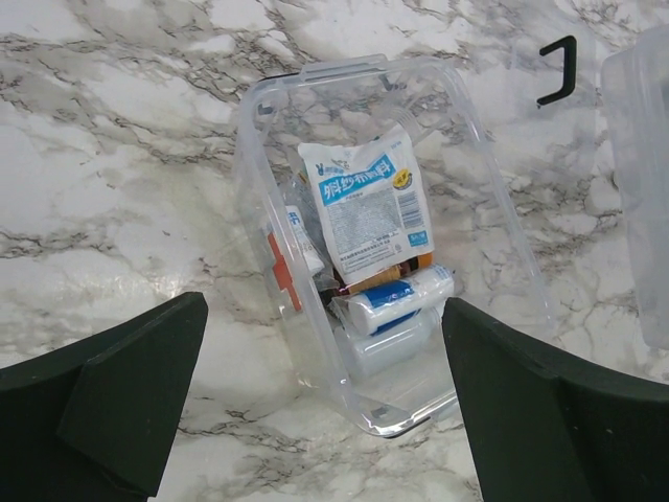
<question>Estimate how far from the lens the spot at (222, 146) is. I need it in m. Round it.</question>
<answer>0.35</answer>
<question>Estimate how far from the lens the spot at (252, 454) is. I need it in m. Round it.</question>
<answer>0.31</answer>
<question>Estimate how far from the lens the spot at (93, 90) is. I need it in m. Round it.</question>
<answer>0.32</answer>
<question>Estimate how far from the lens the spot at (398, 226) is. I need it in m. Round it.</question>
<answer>0.32</answer>
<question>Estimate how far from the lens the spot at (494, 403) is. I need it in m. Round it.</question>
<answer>0.10</answer>
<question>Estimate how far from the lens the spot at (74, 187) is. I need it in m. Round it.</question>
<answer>0.30</answer>
